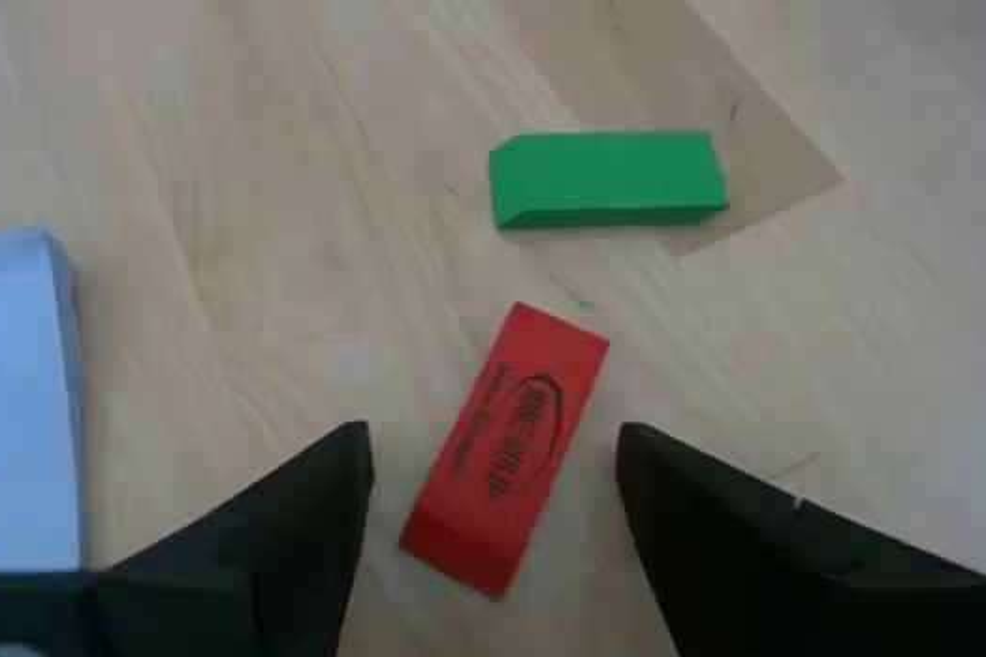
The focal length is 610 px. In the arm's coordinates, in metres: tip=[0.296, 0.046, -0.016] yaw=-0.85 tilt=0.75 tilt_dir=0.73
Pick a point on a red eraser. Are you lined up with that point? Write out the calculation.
Red eraser: pixel (507, 448)
Where the gripper would land if lowered straight down: (489, 444)
Error right in the picture ≈ 0.003 m
Error up in the picture ≈ -0.001 m
Picture right, in the arm's axes = (cos(yaw), sin(yaw)) = (cos(-0.85), sin(-0.85)) = (0.660, -0.751)
Picture up, in the arm's axes = (-sin(yaw), cos(yaw)) = (0.751, 0.660)
Move = error right × picture right + error up × picture up = 0.003 × (0.660, -0.751) + (-0.001) × (0.751, 0.660) = (0.001, -0.003) m
New position = tip + move = (0.296, 0.046) + (0.001, -0.003) = (0.297, 0.043) m
Length of the move = √(0.001² + (-0.003)²) = 0.003 m
Lined up (within 0.02 m)? 0.003 < 0.02, so yes
